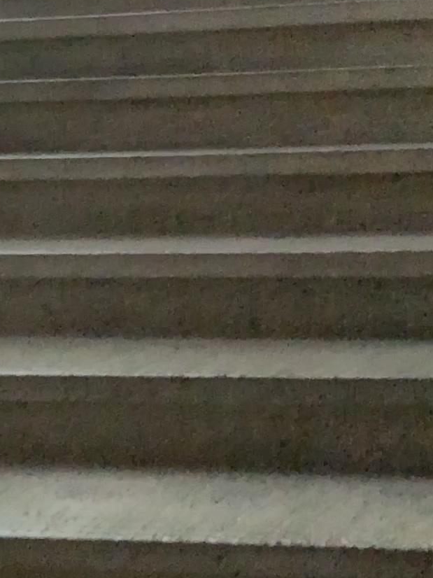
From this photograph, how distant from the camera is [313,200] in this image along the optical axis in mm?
2256

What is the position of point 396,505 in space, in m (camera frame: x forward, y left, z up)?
(1.57, -0.25, -0.30)

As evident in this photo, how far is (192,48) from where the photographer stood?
287 cm

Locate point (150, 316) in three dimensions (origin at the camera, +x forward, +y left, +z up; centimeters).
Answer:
(204, 12, -5)

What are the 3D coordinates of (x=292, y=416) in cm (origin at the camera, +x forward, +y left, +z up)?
(175, -12, -20)

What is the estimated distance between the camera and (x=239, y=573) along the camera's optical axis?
4.81ft

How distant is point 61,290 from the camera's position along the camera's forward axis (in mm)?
2056

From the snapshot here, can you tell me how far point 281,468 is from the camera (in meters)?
1.73

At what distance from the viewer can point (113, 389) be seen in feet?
5.93

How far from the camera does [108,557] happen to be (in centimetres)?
147

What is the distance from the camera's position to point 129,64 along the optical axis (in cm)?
285

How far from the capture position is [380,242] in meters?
1.99
